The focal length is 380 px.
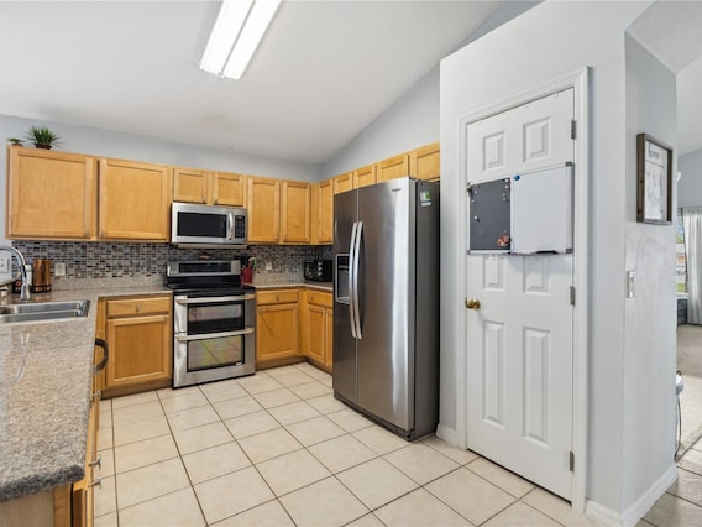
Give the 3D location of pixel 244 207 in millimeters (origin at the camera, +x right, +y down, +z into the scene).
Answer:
(-1166, -612, 4079)

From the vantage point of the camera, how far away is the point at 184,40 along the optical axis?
269cm

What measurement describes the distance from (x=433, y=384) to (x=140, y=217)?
2987 millimetres

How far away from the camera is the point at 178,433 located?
102 inches

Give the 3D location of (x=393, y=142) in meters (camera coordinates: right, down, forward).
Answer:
(0.43, -1.24, 3.88)

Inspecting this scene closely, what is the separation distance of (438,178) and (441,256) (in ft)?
2.85

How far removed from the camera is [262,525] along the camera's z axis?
173cm

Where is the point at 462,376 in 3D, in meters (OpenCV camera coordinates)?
(0.71, 0.72, 2.43)

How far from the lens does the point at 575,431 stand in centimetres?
188

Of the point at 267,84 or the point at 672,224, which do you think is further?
the point at 267,84

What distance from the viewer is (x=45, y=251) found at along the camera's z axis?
133 inches

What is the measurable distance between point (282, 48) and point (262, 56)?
17 centimetres

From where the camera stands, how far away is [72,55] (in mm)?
2670

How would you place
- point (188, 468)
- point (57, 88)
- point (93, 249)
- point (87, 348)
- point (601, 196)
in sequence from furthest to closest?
point (93, 249)
point (57, 88)
point (188, 468)
point (601, 196)
point (87, 348)

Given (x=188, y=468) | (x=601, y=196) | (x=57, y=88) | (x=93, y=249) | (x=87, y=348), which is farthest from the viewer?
(x=93, y=249)

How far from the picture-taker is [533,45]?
2.08 metres

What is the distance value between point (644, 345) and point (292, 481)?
193cm

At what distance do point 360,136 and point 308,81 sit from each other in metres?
1.09

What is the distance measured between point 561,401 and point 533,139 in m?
1.38

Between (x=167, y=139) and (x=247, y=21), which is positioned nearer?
(x=247, y=21)

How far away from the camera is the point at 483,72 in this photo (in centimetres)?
233

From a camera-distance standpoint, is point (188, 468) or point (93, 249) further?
point (93, 249)

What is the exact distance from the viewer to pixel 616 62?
176 cm
